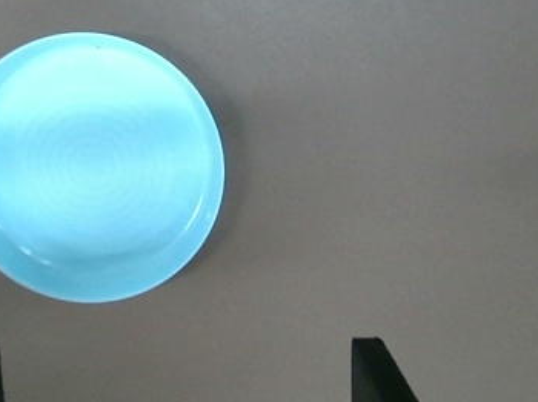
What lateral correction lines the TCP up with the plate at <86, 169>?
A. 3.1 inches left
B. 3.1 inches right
A
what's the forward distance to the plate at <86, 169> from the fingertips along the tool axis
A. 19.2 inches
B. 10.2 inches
B
